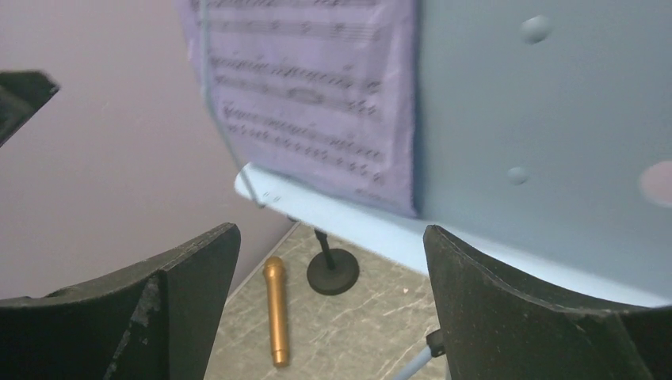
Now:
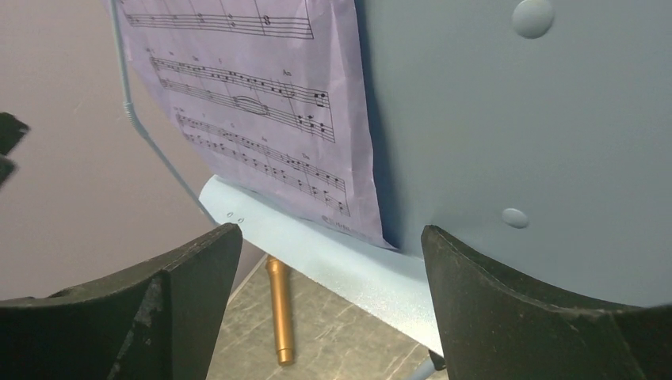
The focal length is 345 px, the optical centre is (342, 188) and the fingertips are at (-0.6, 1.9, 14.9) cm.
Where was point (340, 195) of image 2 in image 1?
[376, 168]
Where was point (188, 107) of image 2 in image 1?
[238, 100]
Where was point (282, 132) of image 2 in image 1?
[331, 117]
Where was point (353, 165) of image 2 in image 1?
[395, 139]
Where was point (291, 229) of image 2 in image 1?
[323, 205]
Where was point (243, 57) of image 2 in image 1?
[309, 56]
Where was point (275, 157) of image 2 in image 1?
[319, 140]
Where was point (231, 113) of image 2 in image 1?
[282, 104]
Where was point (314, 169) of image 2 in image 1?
[356, 147]
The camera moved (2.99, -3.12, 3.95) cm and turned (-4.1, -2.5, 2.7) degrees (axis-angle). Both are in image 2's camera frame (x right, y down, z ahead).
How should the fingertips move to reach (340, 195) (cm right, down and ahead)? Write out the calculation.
Match in image 1: (376, 168)
Lens distortion: small
With the camera's turn undone = (376, 168) rotated by (4.1, 2.5, -2.7) degrees = (390, 141)
Shift in y = 141 - 195 = -54 px
Pixels from centre = 141 - 188 = -47 px
Depth = (focal length * move down - pixels from centre * move ahead) / shift = (345 * (-3.12) - (-47) * 3.95) / (-54) = (-1076.4 - (-185.65)) / (-54) = -890.75 / (-54) = 16.5 cm
Right of the camera = (x - centre x) * depth / focal length = (340 - 342) * 16.5 / 345 = -0.1 cm
Down from the camera = (y - centre y) * depth / focal length = (195 - 188) * 16.5 / 345 = 0.3 cm
From the fingertips = (right, down, depth) - fingertips = (-0.1, 0.3, 16.5) - (-0.6, 1.9, 14.9) = (0.5, -1.6, 1.6) cm
Between the fingers? no
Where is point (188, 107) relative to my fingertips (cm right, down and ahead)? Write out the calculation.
Match in image 1: (238, 100)
Lens distortion: small
With the camera's turn undone = (238, 100) rotated by (4.1, 2.5, -2.7) degrees = (248, 79)
Shift in x = 248 - 188 = 60 px
Pixels from centre = 248 - 342 = -94 px
Depth = (focal length * move right - pixels from centre * move ahead) / shift = (345 * 2.99 - (-94) * 3.95) / 60 = (1031.55 - (-371.3)) / 60 = 1402.85 / 60 = 23.4 cm
Right of the camera = (x - centre x) * depth / focal length = (188 - 342) * 23.4 / 345 = -10.4 cm
Down from the camera = (y - centre y) * depth / focal length = (107 - 188) * 23.4 / 345 = -5.5 cm
From the fingertips = (right, down, depth) - fingertips = (-10.4, -5.5, 23.4) - (-0.6, 1.9, 14.9) = (-9.8, -7.4, 8.5) cm
Between the fingers? no
